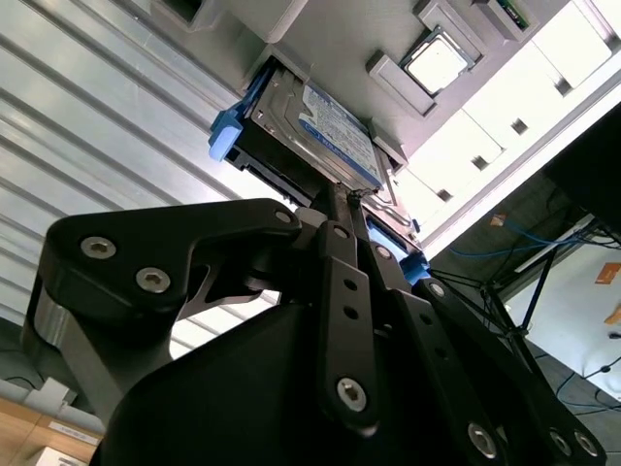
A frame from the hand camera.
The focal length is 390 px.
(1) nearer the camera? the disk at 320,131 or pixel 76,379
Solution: pixel 76,379
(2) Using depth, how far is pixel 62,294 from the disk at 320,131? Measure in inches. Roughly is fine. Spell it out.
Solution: six inches
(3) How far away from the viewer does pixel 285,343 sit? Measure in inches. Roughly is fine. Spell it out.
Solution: three inches
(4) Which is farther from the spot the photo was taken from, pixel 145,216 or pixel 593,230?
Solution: pixel 593,230
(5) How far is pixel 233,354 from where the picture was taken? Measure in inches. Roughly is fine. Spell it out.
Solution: three inches
